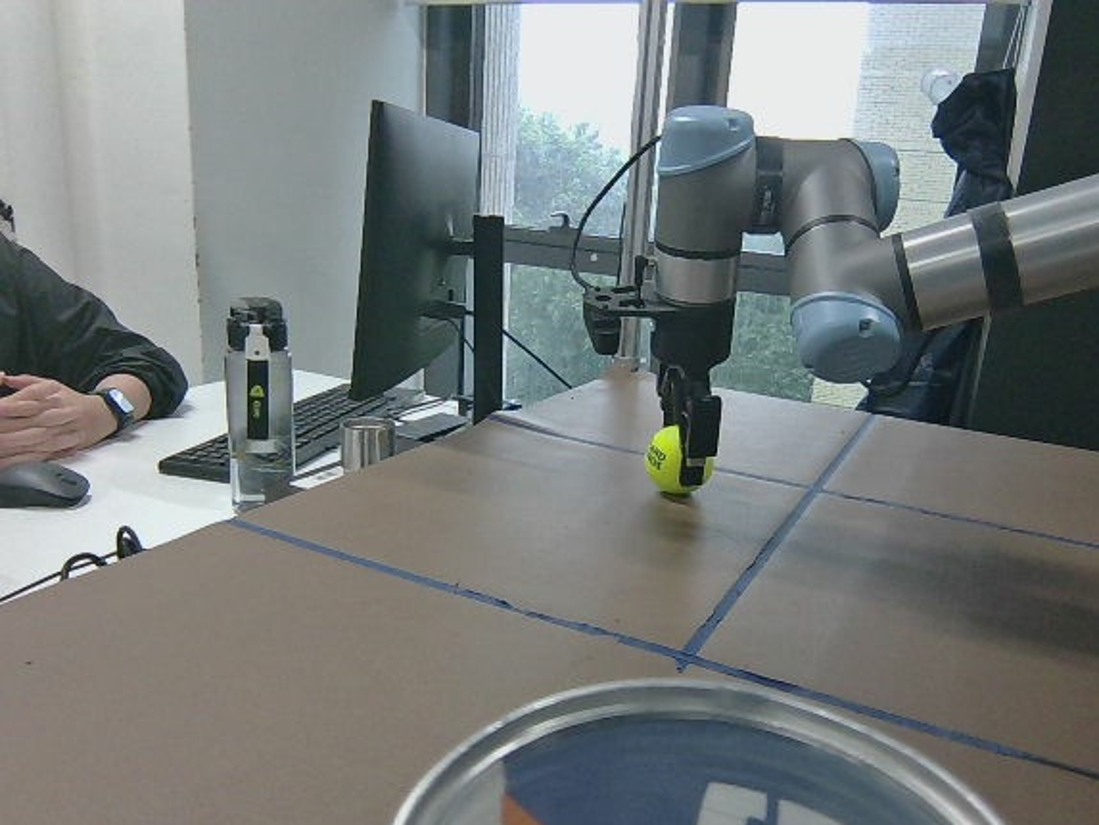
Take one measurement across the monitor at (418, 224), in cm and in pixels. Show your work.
Physical span: about 31.2 cm
Edge pixels: (407, 377), (426, 118)
Span in the image = sqrt((426 - 407)^2 + (377 - 118)^2) = 260 px
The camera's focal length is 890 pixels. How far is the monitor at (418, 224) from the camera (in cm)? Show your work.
Depth = focal length * physical span / span in the image = 890 * 31.2 / 260 = 106.8 cm
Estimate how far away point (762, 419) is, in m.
1.213
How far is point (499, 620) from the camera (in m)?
0.601
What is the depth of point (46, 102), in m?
2.187
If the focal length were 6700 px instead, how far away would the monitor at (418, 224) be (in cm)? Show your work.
Depth = focal length * physical span / span in the image = 6700 * 31.2 / 260 = 804.0 cm
